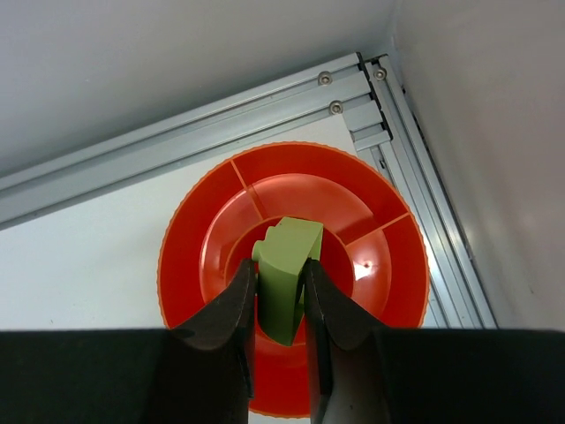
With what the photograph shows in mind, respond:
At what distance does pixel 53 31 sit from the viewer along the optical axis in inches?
8.10

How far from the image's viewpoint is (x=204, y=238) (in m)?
0.228

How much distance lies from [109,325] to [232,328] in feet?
0.830

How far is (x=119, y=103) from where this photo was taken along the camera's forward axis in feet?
0.943

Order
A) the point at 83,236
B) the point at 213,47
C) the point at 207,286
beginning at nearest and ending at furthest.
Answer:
the point at 207,286 < the point at 213,47 < the point at 83,236

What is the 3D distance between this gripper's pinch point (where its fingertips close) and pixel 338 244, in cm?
3.2

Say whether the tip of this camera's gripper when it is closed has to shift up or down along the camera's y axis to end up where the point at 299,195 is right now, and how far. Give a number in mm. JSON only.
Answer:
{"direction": "up", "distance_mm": 35}

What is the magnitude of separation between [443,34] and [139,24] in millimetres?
205

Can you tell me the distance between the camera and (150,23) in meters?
0.223

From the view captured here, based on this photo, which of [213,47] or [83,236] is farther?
[83,236]

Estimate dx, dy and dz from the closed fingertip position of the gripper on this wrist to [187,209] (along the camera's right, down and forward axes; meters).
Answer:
(-0.056, -0.025, 0.053)

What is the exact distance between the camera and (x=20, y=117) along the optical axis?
0.860 feet

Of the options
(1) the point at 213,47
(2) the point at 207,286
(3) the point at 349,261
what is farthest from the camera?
(1) the point at 213,47

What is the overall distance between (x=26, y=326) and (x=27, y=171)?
134 mm

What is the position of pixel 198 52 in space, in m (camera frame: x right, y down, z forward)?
(-0.070, -0.126, 0.264)

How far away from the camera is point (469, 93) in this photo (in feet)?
0.763

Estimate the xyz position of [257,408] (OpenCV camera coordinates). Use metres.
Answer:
(-0.017, 0.101, 0.181)

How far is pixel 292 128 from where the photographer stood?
0.309 meters

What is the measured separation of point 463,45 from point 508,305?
193mm

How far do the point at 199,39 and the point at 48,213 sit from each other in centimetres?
20.2

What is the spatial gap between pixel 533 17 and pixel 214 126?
23.4cm

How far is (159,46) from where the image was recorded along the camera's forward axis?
0.245 meters

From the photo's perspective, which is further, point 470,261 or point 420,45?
point 470,261

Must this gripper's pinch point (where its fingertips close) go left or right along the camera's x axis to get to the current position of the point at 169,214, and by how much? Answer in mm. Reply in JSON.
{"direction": "left", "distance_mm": 98}

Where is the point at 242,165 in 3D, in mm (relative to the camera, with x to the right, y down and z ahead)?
(-27, -30, 204)

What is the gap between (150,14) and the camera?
0.217 meters
